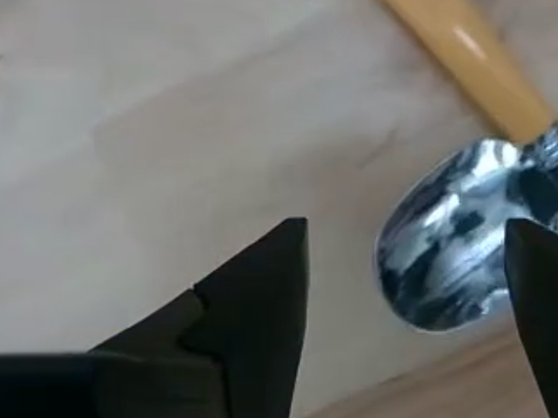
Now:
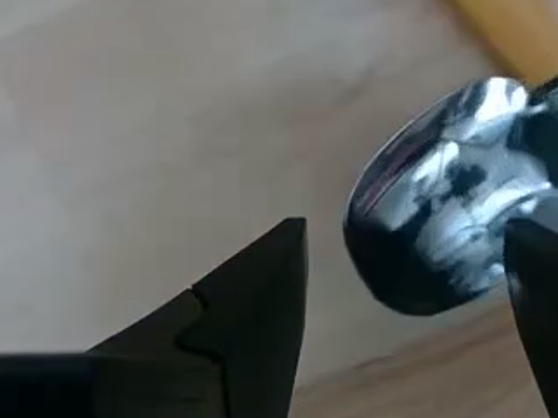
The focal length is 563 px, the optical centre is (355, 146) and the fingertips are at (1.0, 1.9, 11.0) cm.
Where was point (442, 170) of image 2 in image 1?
[447, 217]
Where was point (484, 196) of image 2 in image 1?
[483, 235]
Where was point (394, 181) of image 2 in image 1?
[410, 226]
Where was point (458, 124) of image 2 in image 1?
[459, 179]
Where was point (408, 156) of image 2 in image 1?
[422, 206]
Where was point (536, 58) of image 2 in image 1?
[523, 122]
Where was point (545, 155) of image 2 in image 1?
[534, 202]
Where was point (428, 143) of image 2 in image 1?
[436, 195]
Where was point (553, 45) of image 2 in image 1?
[536, 112]
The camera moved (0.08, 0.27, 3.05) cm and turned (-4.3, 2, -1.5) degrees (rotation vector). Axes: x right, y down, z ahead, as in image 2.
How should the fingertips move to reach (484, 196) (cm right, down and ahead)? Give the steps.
Match in image 1: (483, 235)
Lens distortion: small
Corrected for the turn = (483, 235) rotated by (4.3, -2, 1.5) degrees = (460, 195)
Shift in x = 460 − 484 = -24 px
Pixels from centre = 460 − 355 = 105 px
Depth = (focal length × move right − pixels from centre × move ahead) / shift = (563 × 0.08 − 105 × 3.05) / (-24) = (45.04 − 320.25) / (-24) = -275.21 / (-24) = 11.5 cm
Right of the camera = (x − centre x) × depth / focal length = (484 − 355) × 11.5 / 563 = 2.6 cm
Down from the camera = (y − centre y) × depth / focal length = (196 − 146) × 11.5 / 563 = 1.0 cm
Offset = (right, down, depth) − fingertips = (2.6, 1.0, 11.5) − (1.0, 1.9, 11.0) = (1.6, -0.9, 0.5) cm
Is that point where the fingertips would close? maybe
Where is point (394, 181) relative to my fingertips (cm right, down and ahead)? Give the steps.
Match in image 1: (410, 226)
Lens distortion: small
Corrected for the turn = (410, 226) rotated by (4.3, -2, 1.5) degrees = (388, 184)
Shift in x = 388 − 394 = -6 px, too small to triangulate
Depth ≈ 11.2 cm
Right of the camera = (x − centre x) × depth / focal length = (394 − 355) × 11.2 / 563 = 0.8 cm
Down from the camera = (y − centre y) × depth / focal length = (181 − 146) × 11.2 / 563 = 0.7 cm
Offset = (right, down, depth) − fingertips = (0.8, 0.7, 11.2) − (1.0, 1.9, 11.0) = (-0.2, -1.2, 0.2) cm
Is that point where the fingertips would close? maybe
